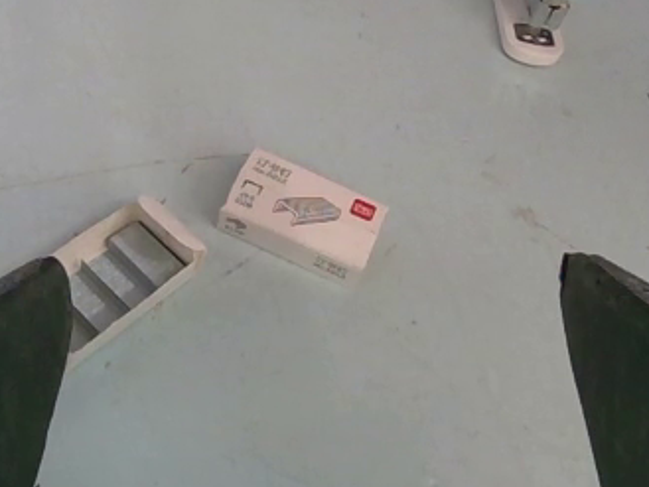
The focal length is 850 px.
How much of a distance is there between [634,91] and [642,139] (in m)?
0.032

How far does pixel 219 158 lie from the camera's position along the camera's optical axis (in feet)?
1.078

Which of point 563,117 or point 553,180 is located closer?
point 553,180

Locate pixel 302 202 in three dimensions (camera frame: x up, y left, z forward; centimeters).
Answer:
(1.5, 0.8, 30.1)

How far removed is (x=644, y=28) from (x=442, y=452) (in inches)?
10.84

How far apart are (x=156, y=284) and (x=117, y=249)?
19 millimetres

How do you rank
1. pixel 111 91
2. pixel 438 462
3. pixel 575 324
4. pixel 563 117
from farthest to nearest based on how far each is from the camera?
pixel 563 117
pixel 111 91
pixel 438 462
pixel 575 324

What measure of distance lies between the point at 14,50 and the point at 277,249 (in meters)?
0.139

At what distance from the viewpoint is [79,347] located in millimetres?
264

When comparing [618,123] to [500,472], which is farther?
[618,123]

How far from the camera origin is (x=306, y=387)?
0.929ft

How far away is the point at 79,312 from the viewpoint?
0.269 metres

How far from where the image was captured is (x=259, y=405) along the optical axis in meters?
0.276

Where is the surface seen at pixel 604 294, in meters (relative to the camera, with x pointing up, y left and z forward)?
(-0.008, -0.043, 0.130)

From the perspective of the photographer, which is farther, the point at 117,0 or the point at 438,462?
the point at 117,0

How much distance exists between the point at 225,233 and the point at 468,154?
114 millimetres

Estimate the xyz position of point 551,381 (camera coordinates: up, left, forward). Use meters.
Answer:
(-0.048, -0.080, 0.305)

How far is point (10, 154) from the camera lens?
31.0 centimetres

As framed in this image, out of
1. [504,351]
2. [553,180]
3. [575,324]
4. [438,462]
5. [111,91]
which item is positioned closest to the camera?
[575,324]

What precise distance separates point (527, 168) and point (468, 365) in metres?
0.103

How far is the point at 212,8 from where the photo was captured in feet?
1.236

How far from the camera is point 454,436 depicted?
284 millimetres

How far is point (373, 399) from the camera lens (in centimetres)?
28.6
